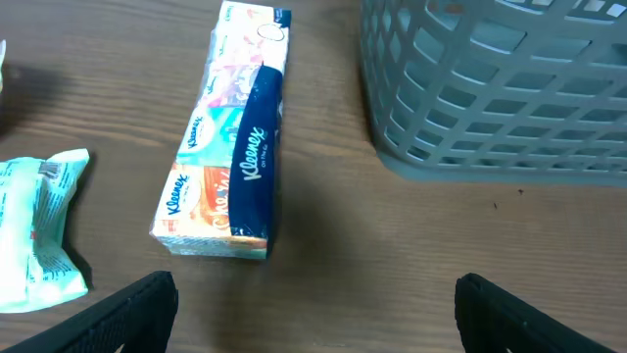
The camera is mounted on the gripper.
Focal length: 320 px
Query: At what distance from the camera does the surface at x=158, y=128 appear (millimetres)?
Result: 305 millimetres
Query: Could you estimate how far the surface at x=146, y=228 is from the camera (millimetres)?
Result: 252 millimetres
Query: Along the viewing direction, how far away is the surface at x=14, y=104 (millimetres)?
Result: 300 millimetres
Query: The surface at x=611, y=173 — depth (millimetres)?
Result: 294 millimetres
